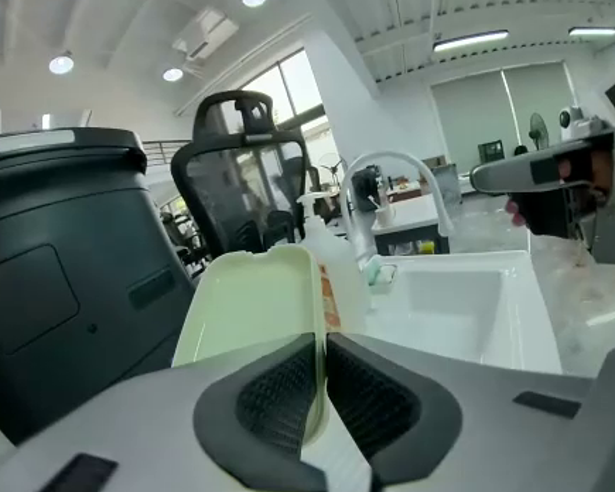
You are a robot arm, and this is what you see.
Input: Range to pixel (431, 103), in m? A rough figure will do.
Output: 3.60 meters
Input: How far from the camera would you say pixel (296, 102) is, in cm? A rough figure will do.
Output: 502 centimeters
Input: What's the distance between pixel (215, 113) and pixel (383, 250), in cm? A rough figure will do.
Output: 107 centimeters
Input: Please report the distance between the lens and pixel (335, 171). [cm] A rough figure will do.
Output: 487 centimeters
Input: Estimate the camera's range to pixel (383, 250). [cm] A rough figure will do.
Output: 120 centimeters
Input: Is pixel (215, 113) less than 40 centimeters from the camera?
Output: No
